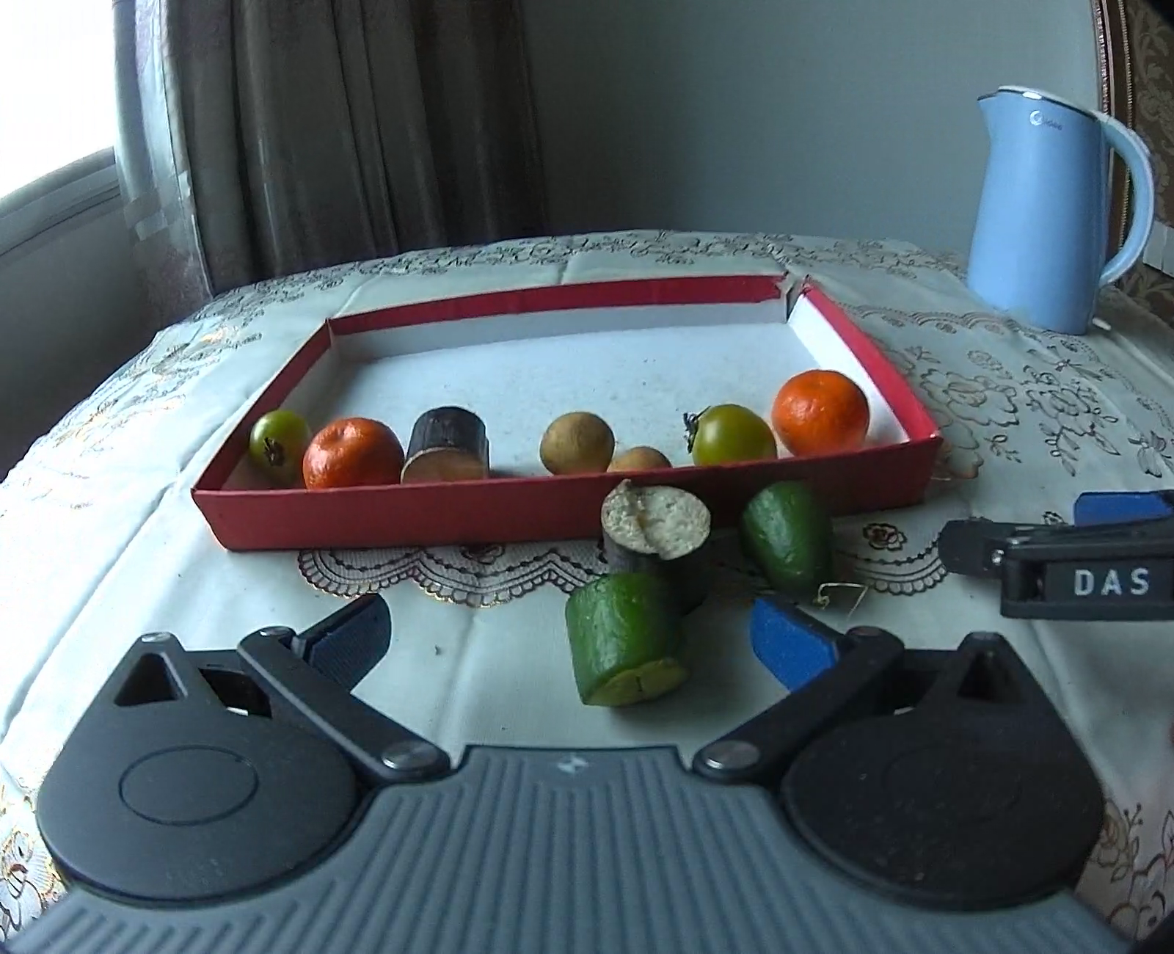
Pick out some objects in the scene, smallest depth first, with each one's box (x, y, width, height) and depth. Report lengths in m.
- green cucumber piece: [565, 572, 123, 135], 0.141 m
- cut eggplant piece: [601, 480, 111, 133], 0.169 m
- green cucumber piece: [740, 481, 94, 118], 0.171 m
- cut eggplant piece: [401, 407, 88, 77], 0.205 m
- small brown potato: [608, 445, 64, 27], 0.206 m
- green tomato: [685, 404, 93, 62], 0.209 m
- small brown potato: [539, 412, 76, 63], 0.219 m
- green tomato: [249, 409, 64, 78], 0.231 m
- red cardboard box: [192, 276, 749, 274], 0.323 m
- gray curtain: [114, 0, 431, 326], 0.577 m

